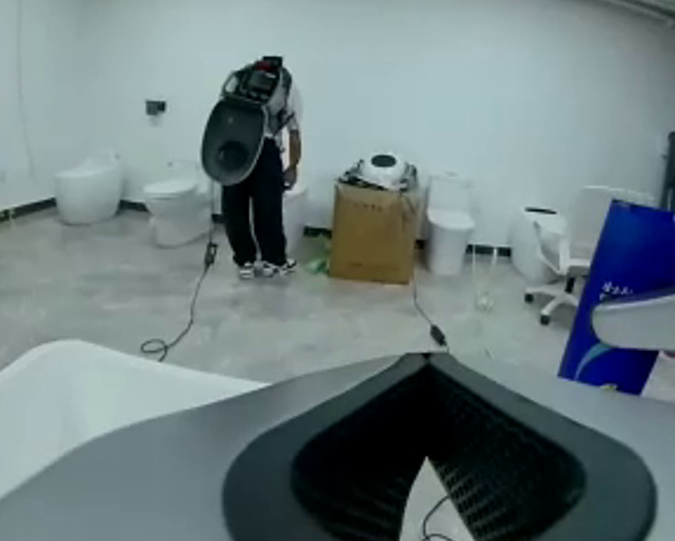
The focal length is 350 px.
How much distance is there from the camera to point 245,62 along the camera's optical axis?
2828 millimetres

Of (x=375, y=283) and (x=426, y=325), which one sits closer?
(x=426, y=325)

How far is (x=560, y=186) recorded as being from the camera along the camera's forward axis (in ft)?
8.997

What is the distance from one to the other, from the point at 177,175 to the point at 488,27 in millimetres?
2997

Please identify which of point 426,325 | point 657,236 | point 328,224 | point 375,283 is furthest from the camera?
point 328,224

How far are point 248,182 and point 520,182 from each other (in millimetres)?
2279

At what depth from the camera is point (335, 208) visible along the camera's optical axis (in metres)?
2.369

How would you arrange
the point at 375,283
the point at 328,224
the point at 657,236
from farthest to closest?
the point at 328,224, the point at 375,283, the point at 657,236

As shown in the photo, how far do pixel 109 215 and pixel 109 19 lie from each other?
1.961m

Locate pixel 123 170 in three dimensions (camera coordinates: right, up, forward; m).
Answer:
(-2.222, 0.901, 3.422)

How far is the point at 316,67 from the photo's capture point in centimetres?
273.7

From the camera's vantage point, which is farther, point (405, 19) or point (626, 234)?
point (405, 19)

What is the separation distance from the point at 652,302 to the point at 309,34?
127.70 inches

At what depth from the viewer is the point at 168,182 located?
9.212 ft

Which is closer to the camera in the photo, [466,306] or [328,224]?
[466,306]

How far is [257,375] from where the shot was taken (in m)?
1.641

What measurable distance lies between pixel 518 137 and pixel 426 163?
86.2cm

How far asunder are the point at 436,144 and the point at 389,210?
0.978 m

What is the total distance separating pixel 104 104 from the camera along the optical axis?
10.493 feet

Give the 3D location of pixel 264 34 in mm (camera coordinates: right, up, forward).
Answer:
(-736, 2011, 2703)

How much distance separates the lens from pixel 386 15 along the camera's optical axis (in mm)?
2453

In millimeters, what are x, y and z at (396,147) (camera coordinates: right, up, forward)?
(484, 1049, 2881)

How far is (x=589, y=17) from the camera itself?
2080 mm
